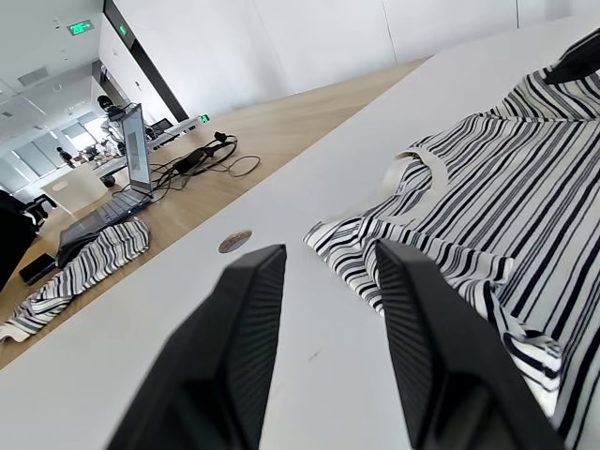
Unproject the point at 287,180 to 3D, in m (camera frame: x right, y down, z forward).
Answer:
(-0.041, -0.103, 0.487)

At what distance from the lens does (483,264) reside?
19.9 cm

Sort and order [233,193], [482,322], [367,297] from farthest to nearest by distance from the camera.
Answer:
[233,193]
[367,297]
[482,322]

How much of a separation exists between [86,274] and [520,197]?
0.637 meters

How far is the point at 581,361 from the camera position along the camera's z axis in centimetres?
13.2

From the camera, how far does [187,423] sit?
0.052 meters

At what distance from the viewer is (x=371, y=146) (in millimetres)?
453

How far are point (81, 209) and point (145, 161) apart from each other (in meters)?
0.419

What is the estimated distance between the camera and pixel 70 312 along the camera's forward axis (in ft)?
1.466

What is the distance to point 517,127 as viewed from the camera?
334mm

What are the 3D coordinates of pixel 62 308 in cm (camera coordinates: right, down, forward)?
(-40.4, 11.2, 46.0)

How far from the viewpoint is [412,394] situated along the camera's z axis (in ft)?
0.218

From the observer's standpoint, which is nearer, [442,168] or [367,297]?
[367,297]

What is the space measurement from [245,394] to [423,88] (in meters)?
0.634

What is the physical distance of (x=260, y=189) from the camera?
497 millimetres

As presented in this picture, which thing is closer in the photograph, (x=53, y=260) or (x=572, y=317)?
(x=572, y=317)

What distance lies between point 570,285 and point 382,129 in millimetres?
390

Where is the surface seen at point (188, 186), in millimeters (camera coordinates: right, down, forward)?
(-319, -141, 742)

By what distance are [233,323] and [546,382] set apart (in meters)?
0.130

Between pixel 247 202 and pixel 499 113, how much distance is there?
375mm

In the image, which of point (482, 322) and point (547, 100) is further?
point (547, 100)

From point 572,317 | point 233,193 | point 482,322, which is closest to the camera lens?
point 482,322

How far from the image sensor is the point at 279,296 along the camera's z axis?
0.291 feet
